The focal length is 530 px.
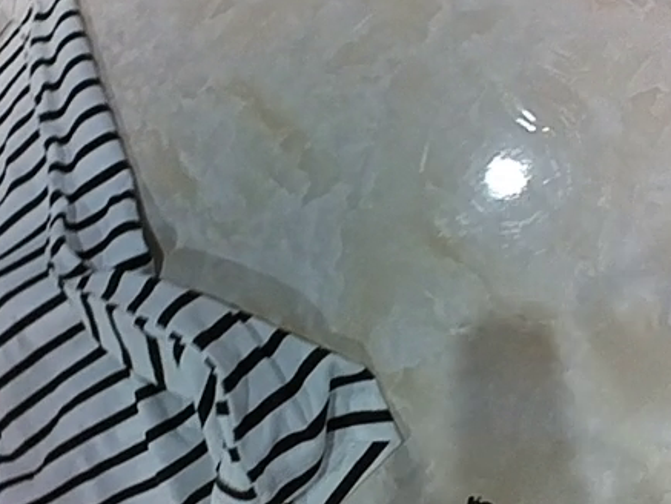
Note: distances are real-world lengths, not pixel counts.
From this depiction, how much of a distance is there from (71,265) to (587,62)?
256mm

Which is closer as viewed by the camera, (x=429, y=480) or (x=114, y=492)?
(x=429, y=480)

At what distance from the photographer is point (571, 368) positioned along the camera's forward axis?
18.6 cm

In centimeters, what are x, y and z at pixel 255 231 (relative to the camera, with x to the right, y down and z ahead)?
(-3.5, -0.9, 22.9)

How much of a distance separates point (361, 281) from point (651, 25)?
0.166 meters

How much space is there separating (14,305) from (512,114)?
10.83 inches

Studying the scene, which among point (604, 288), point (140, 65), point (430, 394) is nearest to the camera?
point (604, 288)

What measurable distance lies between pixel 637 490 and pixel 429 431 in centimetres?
9.3

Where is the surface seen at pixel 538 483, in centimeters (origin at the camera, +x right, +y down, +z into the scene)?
(8.1, 9.4, 18.8)

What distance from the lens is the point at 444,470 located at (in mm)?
201

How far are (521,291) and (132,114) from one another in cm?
20.8

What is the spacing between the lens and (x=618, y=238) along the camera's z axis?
18.2 cm

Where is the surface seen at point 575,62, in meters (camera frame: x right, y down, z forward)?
(0.096, -0.078, 0.188)

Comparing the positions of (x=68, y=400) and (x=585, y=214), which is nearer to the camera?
(x=585, y=214)

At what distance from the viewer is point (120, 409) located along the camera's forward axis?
9.20 inches

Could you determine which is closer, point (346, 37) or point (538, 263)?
point (538, 263)

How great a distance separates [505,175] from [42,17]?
0.299 m

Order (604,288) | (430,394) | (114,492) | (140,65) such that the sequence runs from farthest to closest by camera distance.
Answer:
(140,65), (114,492), (430,394), (604,288)

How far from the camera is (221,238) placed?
0.770 feet

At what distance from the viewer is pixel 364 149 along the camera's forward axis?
0.705 ft

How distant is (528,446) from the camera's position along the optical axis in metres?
0.190

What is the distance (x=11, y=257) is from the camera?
0.271 m

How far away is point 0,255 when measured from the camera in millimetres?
277
